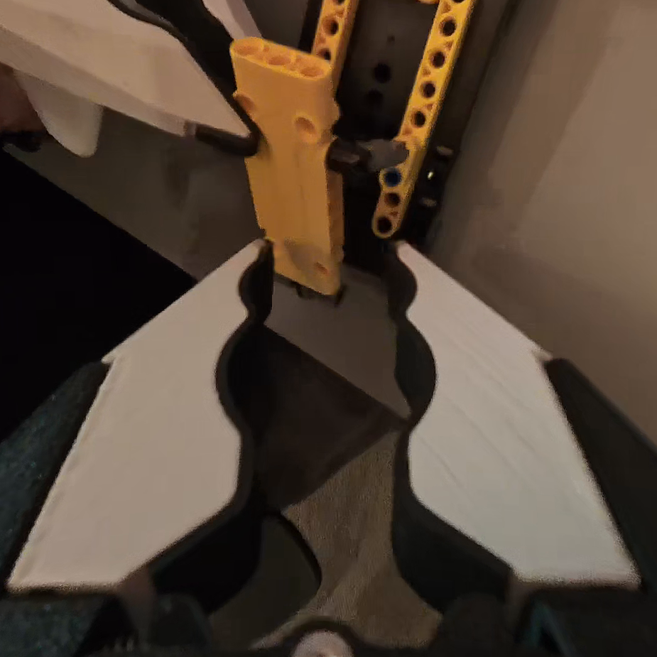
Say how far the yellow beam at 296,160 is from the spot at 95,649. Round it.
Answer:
10 cm
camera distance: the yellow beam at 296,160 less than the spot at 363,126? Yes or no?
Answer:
Yes
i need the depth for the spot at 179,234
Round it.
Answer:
24 cm
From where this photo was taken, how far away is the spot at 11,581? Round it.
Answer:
6 cm
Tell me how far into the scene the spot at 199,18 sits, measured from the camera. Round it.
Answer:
13 cm
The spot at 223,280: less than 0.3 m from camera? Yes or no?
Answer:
Yes
